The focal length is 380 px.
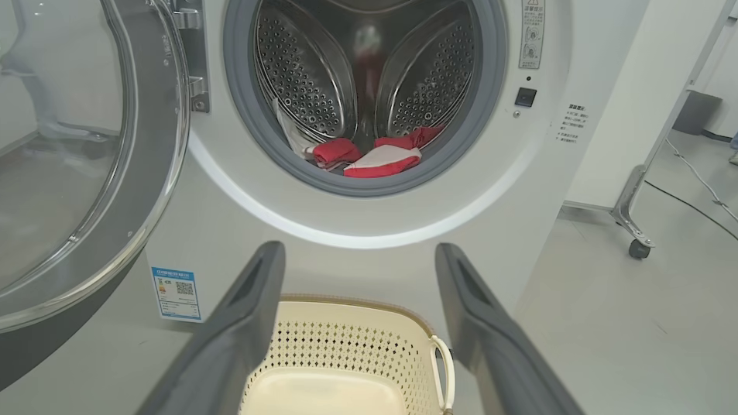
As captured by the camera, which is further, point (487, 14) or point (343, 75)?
point (343, 75)

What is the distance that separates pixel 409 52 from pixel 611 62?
41.5cm

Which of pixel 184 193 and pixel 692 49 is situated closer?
pixel 184 193

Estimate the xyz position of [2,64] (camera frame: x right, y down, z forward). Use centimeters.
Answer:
(-24.8, -9.7, 24.6)

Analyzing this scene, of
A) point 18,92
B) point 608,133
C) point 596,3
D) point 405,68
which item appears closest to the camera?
point 18,92

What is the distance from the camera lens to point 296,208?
0.539m

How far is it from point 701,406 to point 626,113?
77.7cm

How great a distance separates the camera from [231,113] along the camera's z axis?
0.480 metres

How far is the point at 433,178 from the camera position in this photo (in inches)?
20.71

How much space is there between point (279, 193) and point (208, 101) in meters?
0.147

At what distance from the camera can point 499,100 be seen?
1.549 feet

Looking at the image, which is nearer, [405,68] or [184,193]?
[184,193]

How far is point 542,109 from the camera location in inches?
18.25

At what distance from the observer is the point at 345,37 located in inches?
29.76

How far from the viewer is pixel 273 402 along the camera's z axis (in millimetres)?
524

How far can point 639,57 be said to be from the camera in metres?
1.007

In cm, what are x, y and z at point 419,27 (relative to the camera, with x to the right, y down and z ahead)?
(9.8, -35.0, 74.4)

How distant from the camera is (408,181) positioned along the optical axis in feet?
1.733

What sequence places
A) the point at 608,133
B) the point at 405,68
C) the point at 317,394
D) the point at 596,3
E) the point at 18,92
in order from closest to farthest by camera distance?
the point at 18,92 < the point at 596,3 < the point at 317,394 < the point at 405,68 < the point at 608,133

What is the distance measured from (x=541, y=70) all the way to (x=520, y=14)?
70 millimetres

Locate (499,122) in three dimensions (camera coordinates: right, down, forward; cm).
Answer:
(16.6, -10.7, 48.4)

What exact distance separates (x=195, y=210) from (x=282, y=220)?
0.122m

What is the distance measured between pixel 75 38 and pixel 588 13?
487 mm
